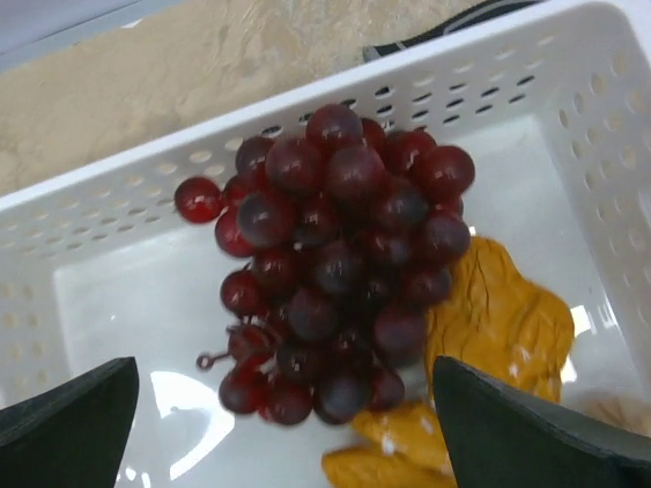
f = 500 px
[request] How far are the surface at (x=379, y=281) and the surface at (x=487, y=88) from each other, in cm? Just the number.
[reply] 9.3
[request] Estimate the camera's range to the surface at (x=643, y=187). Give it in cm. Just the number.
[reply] 18.5
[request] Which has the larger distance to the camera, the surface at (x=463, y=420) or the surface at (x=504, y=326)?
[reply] surface at (x=504, y=326)
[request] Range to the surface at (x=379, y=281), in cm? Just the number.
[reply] 18.8
